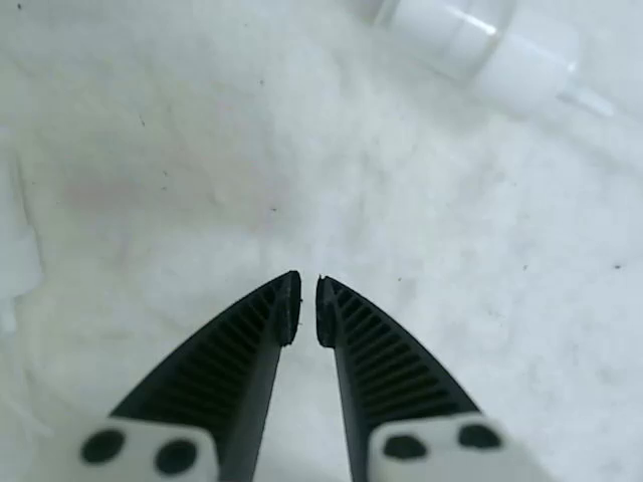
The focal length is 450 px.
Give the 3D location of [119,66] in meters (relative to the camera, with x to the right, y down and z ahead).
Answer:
(-0.063, -0.052, 0.134)

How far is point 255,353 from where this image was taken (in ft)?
0.336

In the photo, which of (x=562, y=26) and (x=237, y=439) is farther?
(x=562, y=26)

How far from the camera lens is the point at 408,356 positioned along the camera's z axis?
0.336ft

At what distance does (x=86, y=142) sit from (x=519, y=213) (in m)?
0.143

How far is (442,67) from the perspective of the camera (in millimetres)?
128

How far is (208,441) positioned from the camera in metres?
0.075

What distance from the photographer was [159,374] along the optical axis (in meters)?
0.094

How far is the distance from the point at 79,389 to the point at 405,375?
0.162m

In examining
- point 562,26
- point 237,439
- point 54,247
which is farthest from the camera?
point 54,247

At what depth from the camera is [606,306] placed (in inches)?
6.58

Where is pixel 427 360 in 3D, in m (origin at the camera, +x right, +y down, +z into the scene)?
(0.021, 0.027, 0.101)

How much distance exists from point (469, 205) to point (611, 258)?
0.178ft

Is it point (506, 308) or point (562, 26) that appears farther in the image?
point (506, 308)

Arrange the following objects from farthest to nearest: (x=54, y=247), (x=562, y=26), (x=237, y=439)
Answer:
(x=54, y=247)
(x=562, y=26)
(x=237, y=439)

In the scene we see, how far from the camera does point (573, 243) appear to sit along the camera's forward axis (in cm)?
15.5

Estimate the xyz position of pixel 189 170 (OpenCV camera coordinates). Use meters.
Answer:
(-0.047, -0.023, 0.149)

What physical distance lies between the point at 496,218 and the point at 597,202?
0.031 meters

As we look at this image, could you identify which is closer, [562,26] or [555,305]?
[562,26]

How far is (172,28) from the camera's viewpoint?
0.129 meters

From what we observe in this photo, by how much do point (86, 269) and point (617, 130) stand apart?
7.23 inches

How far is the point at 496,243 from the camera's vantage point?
15.7 centimetres

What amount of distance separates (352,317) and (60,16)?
118mm
